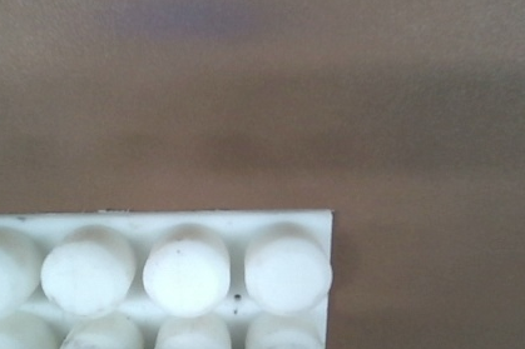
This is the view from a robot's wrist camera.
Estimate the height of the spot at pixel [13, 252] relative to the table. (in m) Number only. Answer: 0.015
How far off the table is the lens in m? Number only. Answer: 0.156
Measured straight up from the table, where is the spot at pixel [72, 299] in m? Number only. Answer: 0.019
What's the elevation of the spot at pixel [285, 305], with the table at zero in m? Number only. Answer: 0.019
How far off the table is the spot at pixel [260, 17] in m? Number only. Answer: 0.000
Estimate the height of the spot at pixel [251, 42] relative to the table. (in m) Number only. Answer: 0.000
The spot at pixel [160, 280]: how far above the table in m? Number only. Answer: 0.019
